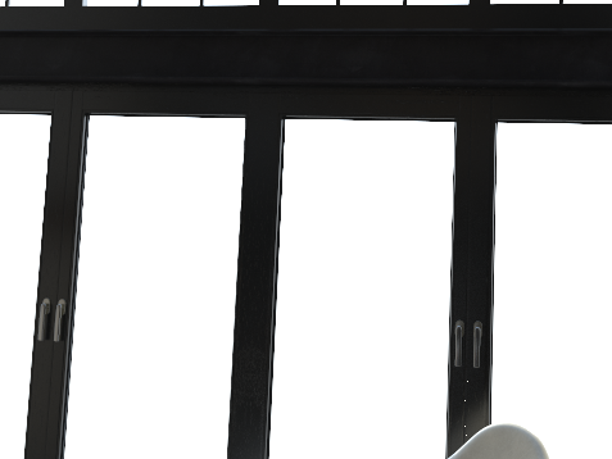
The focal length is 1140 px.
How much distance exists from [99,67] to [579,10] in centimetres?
233

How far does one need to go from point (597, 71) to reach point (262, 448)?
2.30 metres

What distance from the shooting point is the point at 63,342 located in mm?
5553

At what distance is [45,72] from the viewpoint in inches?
221

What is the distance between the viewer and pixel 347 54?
17.5 ft

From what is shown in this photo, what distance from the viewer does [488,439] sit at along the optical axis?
4.57 metres

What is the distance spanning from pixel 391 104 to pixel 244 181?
2.60 ft

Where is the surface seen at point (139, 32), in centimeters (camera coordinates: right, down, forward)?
(-82, -97, 550)

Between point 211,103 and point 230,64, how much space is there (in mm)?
211

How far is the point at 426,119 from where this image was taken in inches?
209

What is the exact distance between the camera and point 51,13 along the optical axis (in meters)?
5.67

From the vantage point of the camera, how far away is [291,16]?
5.43 m

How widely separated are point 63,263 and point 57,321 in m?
0.28

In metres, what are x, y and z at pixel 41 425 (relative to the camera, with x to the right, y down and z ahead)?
(-1.27, 0.94, 5.55)

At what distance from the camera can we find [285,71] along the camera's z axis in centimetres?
539

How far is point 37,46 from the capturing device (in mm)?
5638

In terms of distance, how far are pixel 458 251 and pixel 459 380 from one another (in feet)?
1.88

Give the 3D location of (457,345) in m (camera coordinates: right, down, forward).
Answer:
(0.67, 0.51, 5.16)
